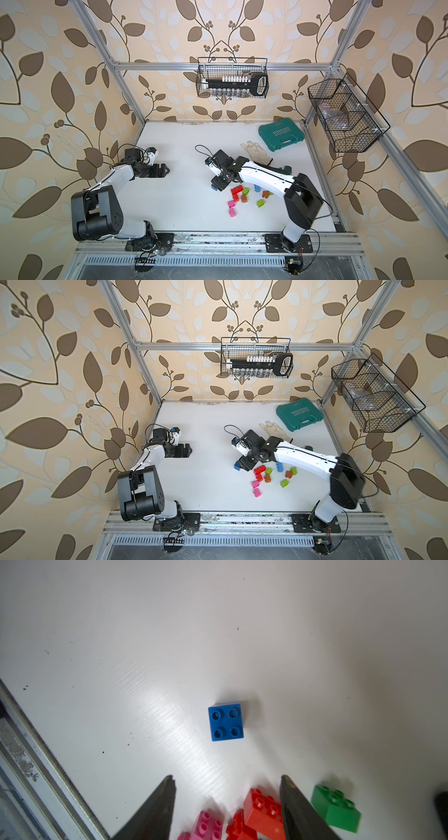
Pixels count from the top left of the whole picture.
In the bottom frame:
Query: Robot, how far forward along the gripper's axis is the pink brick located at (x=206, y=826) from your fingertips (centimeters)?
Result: Around 3.2 centimeters to go.
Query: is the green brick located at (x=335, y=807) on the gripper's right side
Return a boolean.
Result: True
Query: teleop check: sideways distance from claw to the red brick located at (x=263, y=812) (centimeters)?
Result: For the red brick located at (x=263, y=812): 3.6 centimeters to the right.
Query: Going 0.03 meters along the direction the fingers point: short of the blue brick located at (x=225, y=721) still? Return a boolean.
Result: True
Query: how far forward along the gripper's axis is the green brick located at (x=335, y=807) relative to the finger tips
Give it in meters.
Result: Approximately 0.032 meters.
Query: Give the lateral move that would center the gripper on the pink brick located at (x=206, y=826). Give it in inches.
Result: 1.0 inches to the left or so.
